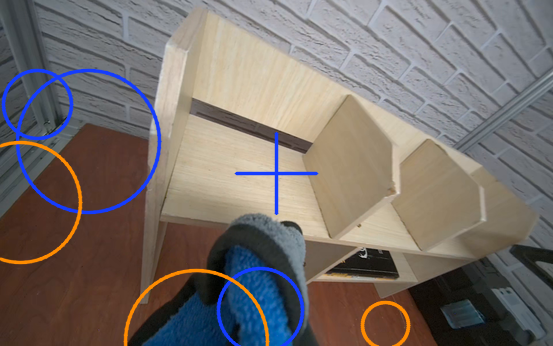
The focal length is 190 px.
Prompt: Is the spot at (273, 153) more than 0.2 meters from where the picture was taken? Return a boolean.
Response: true

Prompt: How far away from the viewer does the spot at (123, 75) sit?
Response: 0.432 meters, roughly.

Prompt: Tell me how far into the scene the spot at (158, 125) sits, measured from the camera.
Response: About 0.117 meters.

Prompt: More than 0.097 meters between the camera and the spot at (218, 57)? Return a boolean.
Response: true

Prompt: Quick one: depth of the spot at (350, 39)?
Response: I'd say 0.450 meters.

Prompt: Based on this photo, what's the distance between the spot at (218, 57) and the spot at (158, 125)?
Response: About 0.138 meters, straight-line.

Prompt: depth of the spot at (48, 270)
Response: That's 0.286 meters.

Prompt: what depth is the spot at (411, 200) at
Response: I'd estimate 0.347 meters.

